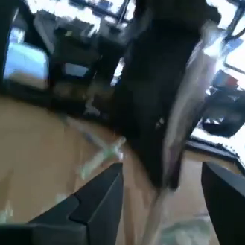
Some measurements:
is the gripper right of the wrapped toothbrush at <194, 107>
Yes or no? no
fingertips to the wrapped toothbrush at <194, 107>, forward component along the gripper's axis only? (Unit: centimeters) 8.0 cm
